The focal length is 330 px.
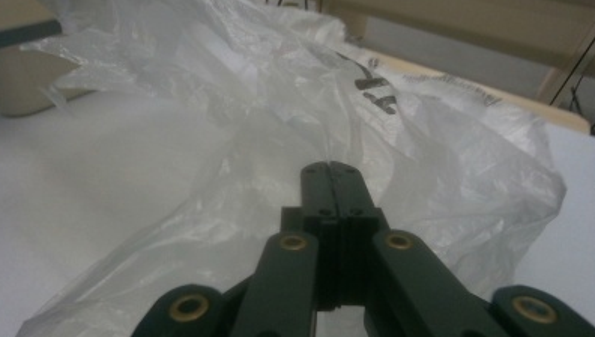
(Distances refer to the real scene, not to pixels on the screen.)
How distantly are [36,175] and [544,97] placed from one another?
1.842 metres

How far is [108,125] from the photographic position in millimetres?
341

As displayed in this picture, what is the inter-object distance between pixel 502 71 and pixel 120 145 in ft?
7.534

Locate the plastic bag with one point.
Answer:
(447,137)

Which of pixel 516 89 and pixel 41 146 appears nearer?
pixel 41 146

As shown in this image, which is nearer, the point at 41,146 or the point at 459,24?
the point at 41,146

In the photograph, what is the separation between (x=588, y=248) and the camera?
0.851 ft

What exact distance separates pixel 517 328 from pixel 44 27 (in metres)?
0.421

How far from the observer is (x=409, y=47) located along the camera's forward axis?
2.189 metres

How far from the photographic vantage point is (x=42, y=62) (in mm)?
331

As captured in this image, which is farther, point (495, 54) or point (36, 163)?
point (495, 54)

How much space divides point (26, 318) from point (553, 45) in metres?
1.690

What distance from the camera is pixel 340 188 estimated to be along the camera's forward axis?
0.095 m

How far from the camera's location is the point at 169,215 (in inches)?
10.10

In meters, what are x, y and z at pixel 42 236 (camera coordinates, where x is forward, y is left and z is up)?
(0.241, 0.188, -0.051)

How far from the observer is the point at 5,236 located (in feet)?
0.784

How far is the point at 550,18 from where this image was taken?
1228 millimetres

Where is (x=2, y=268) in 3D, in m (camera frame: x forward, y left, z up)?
(0.222, 0.201, -0.068)
